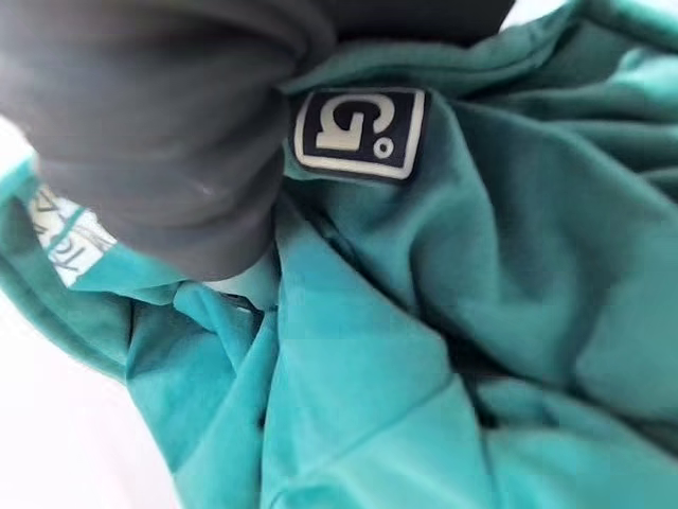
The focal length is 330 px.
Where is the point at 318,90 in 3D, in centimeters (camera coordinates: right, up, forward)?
(-0.1, 4.4, 8.1)

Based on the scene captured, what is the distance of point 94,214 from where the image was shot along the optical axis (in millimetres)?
79

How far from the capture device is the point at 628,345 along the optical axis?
68 millimetres

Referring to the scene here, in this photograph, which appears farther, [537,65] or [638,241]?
[537,65]

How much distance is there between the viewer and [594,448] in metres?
0.063

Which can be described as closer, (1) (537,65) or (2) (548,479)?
(2) (548,479)

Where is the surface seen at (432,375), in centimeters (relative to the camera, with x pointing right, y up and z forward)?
(2.3, -2.2, 7.0)

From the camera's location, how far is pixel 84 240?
104 mm

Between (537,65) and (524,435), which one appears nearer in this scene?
(524,435)

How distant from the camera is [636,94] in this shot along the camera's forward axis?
0.089m

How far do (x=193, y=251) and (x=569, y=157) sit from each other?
90 millimetres

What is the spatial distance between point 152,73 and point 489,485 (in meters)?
0.090

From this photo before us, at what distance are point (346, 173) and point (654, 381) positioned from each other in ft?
0.250

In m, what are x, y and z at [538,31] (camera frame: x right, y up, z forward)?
(0.062, 0.069, 0.095)

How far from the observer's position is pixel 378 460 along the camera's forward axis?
0.231 ft

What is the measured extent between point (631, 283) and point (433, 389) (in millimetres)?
46

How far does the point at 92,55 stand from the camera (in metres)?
0.045

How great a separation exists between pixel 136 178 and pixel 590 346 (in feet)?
0.326

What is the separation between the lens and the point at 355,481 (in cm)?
7.3

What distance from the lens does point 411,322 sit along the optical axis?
0.075 m

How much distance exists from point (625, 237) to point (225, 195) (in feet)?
0.274
